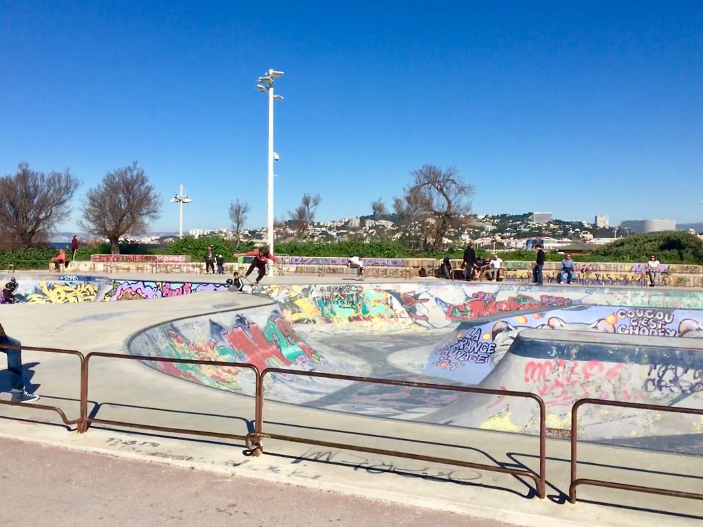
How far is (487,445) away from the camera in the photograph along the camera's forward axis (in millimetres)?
4911

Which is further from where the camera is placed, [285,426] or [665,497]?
[285,426]

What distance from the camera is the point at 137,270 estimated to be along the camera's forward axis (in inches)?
1196

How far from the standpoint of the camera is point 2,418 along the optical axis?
5.39 metres

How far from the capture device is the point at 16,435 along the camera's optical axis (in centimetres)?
492

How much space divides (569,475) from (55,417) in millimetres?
4787

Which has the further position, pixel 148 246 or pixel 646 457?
pixel 148 246

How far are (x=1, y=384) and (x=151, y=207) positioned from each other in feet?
128

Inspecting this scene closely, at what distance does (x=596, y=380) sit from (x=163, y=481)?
7227 millimetres

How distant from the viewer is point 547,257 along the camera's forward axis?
3190 centimetres

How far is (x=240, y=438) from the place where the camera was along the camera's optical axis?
14.9 ft

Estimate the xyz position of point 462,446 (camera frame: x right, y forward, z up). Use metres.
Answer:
(0.97, 4.88, -1.60)

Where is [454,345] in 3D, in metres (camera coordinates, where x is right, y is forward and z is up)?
(2.65, 14.34, -2.11)

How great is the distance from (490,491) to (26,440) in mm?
3909

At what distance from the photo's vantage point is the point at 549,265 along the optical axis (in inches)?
1082

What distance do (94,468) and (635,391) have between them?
787cm

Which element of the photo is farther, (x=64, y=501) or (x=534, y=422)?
(x=534, y=422)

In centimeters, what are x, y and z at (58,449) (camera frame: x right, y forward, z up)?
(-247, 468, -156)

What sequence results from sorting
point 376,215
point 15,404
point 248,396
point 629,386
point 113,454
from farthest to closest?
point 376,215 → point 629,386 → point 248,396 → point 15,404 → point 113,454

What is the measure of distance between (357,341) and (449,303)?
483 cm

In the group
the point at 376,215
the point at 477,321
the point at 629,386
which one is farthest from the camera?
the point at 376,215

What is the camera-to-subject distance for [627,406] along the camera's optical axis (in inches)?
141

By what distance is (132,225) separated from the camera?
42.4m
